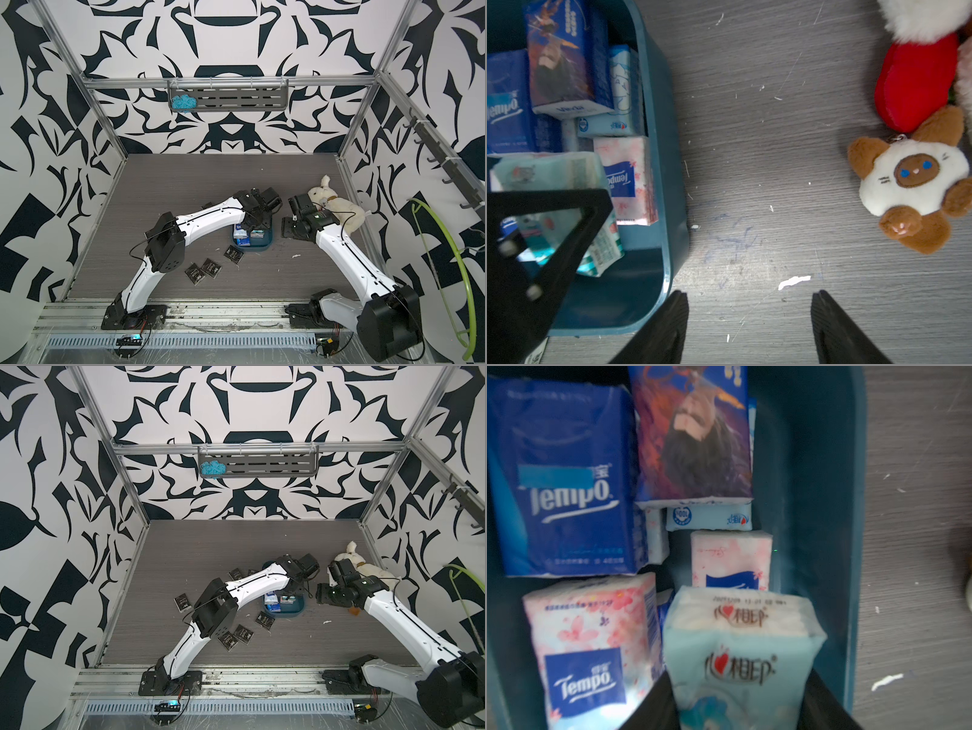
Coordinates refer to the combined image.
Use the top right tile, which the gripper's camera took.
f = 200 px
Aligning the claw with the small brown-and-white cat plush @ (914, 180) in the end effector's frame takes 11.9 centimetres to the right and 2.1 centimetres up.
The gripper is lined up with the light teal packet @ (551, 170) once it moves 12.6 centimetres to the left and 3.9 centimetres up.
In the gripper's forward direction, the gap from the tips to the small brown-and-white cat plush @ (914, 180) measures 7.6 centimetres.
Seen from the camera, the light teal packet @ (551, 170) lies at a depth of 12.6 centimetres.
